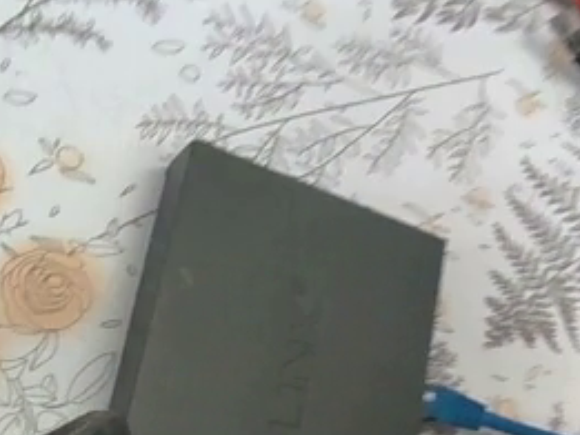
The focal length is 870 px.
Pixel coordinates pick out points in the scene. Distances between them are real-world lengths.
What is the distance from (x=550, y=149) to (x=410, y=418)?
0.161 m

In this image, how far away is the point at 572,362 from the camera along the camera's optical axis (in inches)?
14.21

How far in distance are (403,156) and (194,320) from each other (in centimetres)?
12.6

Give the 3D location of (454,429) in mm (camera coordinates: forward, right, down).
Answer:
(325, 63, 81)

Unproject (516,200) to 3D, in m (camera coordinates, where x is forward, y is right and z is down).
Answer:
(0.372, 0.098, -0.007)

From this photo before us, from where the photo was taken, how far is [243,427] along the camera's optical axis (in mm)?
263

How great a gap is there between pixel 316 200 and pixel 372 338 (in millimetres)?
50

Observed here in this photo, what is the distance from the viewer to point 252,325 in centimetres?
27.5

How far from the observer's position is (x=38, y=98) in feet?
0.964

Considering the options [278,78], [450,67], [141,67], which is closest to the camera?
[141,67]

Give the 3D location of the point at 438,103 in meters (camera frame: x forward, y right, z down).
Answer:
(0.368, 0.062, -0.047)

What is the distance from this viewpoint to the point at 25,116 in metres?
0.290

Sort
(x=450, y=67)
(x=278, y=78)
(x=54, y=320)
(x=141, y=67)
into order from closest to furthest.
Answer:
(x=54, y=320) → (x=141, y=67) → (x=278, y=78) → (x=450, y=67)

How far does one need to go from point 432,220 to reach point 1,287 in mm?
164

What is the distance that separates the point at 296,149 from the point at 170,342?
0.100m

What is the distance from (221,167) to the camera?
28.5 centimetres

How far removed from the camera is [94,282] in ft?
0.928

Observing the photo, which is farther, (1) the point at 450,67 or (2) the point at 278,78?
(1) the point at 450,67

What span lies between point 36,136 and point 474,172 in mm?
174

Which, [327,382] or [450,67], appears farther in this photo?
[450,67]

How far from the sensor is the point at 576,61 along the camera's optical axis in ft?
1.287

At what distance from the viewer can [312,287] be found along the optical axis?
28.7 cm
